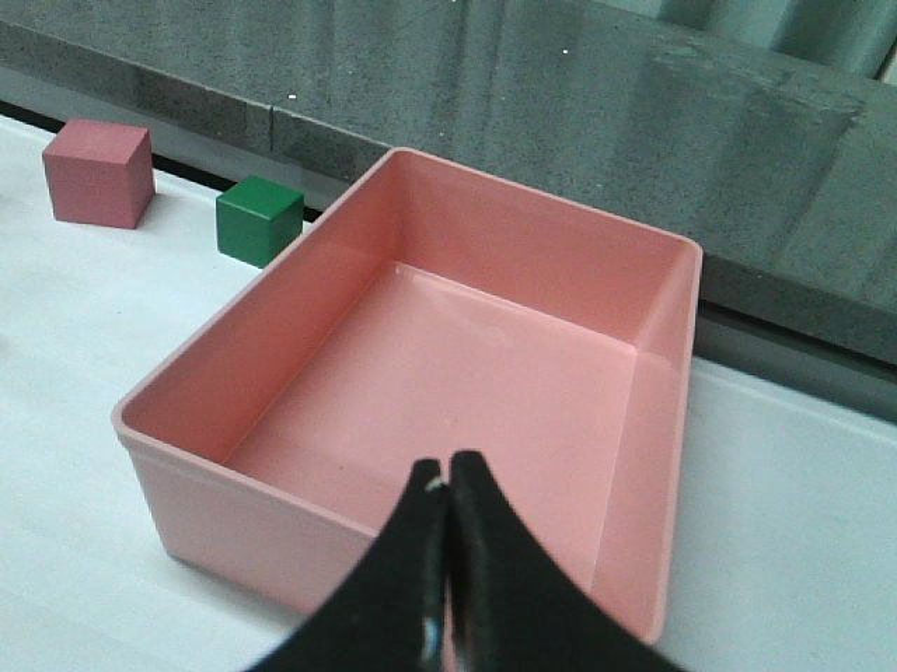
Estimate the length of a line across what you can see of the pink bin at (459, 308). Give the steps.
True span ~ 25.8 cm
Edges: (164, 361), (683, 413)
Span in pixels = sqrt((683 - 164)**2 + (413 - 361)**2) = 522 px
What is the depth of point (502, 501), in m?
0.095
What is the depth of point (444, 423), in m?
0.452
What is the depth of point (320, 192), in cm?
58.1
